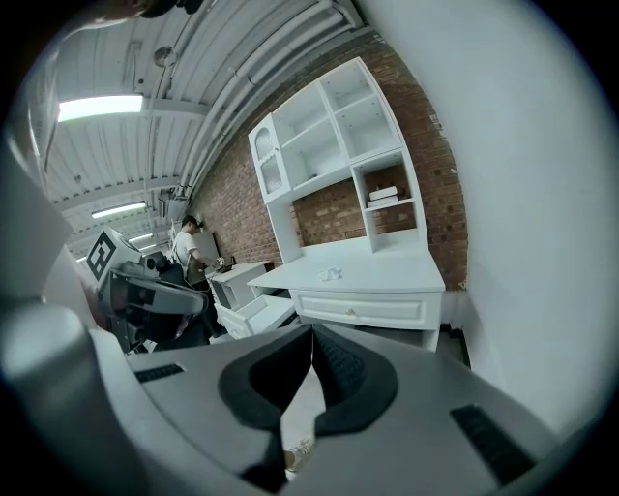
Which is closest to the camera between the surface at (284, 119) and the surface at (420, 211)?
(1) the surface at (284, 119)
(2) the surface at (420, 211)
2

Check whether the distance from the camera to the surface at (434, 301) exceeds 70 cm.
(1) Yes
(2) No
2

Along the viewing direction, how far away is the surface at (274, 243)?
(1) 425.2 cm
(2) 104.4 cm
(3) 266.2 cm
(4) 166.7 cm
4

